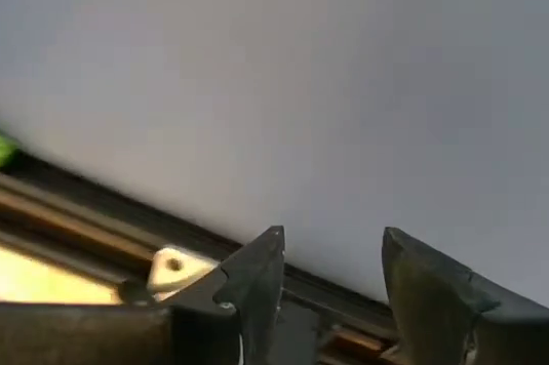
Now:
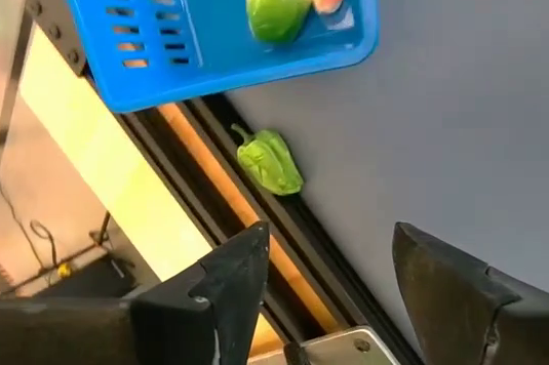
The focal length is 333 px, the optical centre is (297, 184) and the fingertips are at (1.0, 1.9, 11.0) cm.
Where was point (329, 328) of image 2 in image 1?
[141, 260]
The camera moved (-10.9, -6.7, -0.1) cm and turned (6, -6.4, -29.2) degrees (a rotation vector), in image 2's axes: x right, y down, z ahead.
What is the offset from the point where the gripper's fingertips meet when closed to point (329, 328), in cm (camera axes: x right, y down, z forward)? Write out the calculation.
In image 1: (141, 260)
Lens distortion: small
With the camera's turn undone = (141, 260) rotated by (-6, 6.4, 29.2) degrees = (156, 216)
Shift in x = 156 - 329 = -173 px
Pixels from centre = 156 - 297 = -141 px
Depth = (focal length * move right - pixels from centre * move ahead) / shift = (333 * (-10.9) - (-141) * (-0.1)) / (-173) = (-3629.7 - 14.1) / (-173) = -3643.8 / (-173) = 21.1 cm
Right of the camera = (x - centre x) * depth / focal length = (329 - 297) * 21.1 / 333 = 2.0 cm
Down from the camera = (y - centre y) * depth / focal length = (328 - 184) * 21.1 / 333 = 9.1 cm
From the fingertips = (right, down, depth) - fingertips = (2.0, 9.1, 21.1) - (1.0, 1.9, 11.0) = (1.0, 7.2, 10.1) cm
Would the fingertips close on that exact spot? no
